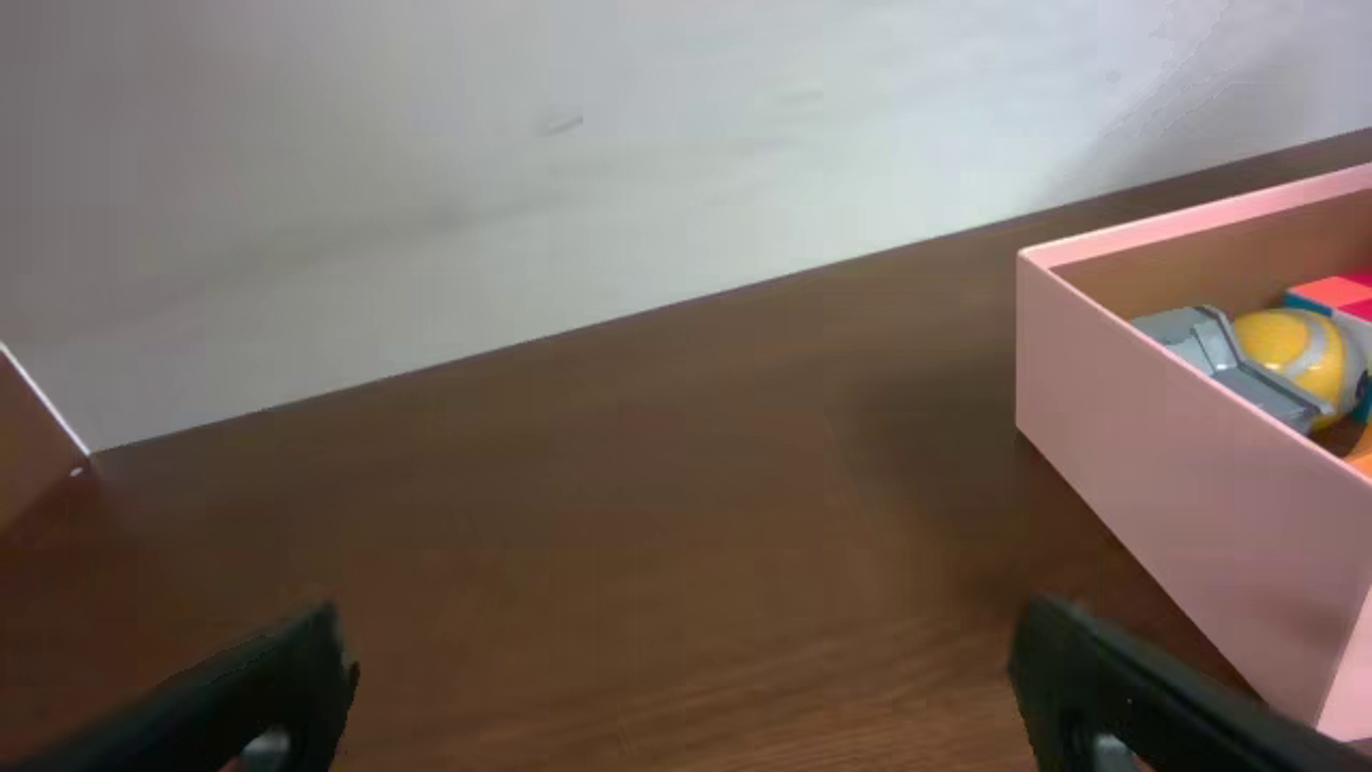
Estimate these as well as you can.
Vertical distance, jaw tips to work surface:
16.9 cm
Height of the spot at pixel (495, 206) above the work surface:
12.1 cm
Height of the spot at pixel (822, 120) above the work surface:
12.0 cm
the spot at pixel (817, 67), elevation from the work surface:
16.1 cm
